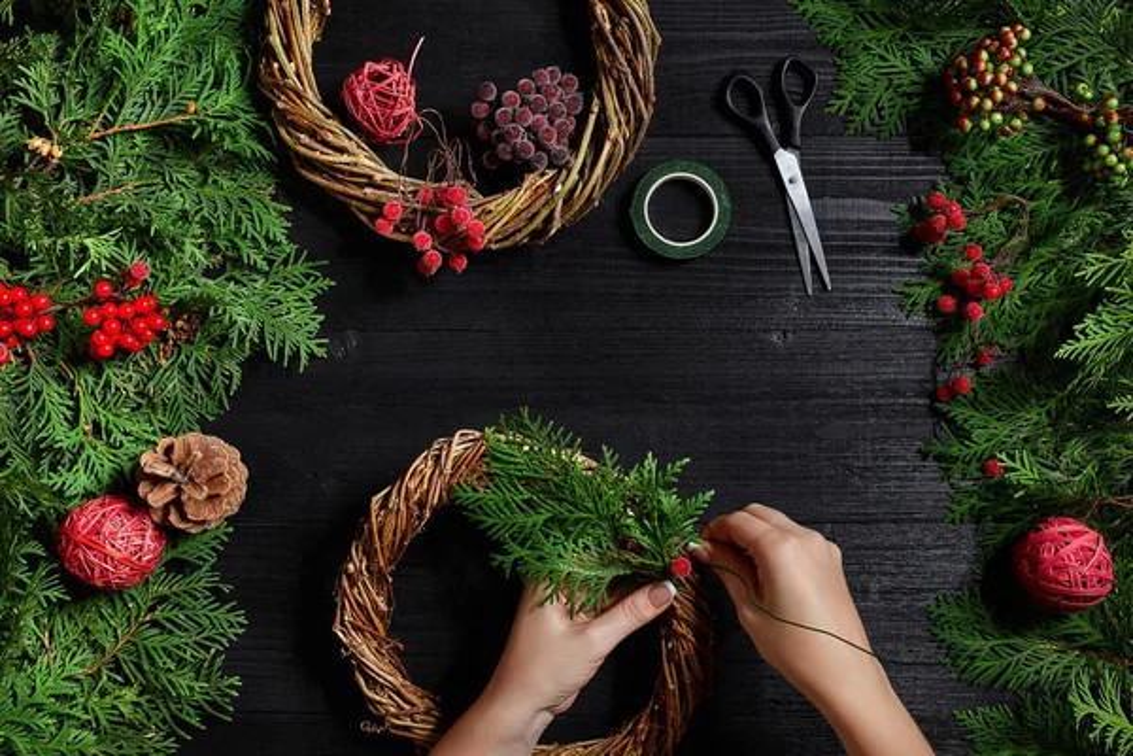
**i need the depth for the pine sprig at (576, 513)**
105.6 centimetres

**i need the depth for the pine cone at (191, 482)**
108.1 centimetres

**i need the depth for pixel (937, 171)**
115.7 centimetres

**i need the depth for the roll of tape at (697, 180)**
114.2 centimetres

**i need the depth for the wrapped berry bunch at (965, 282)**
113.3 centimetres

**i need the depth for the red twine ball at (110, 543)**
106.1 centimetres

